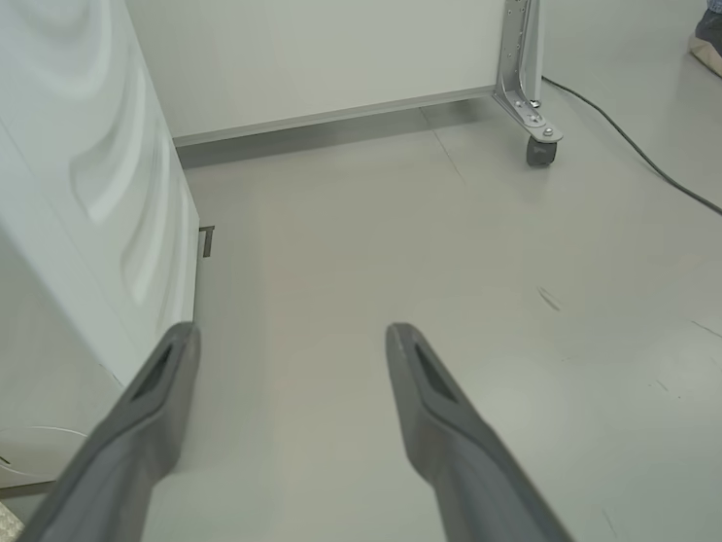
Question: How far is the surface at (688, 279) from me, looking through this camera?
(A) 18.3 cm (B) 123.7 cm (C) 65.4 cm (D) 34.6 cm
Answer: (C) 65.4 cm

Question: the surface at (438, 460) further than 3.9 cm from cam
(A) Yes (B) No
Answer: (A) Yes

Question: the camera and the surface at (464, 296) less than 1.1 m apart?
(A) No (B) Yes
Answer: (B) Yes

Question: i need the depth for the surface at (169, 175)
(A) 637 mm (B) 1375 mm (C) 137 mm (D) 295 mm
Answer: (A) 637 mm

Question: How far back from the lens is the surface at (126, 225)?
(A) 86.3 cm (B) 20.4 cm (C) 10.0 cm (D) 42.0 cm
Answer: (D) 42.0 cm

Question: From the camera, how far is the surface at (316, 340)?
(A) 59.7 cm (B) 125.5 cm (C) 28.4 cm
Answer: (A) 59.7 cm

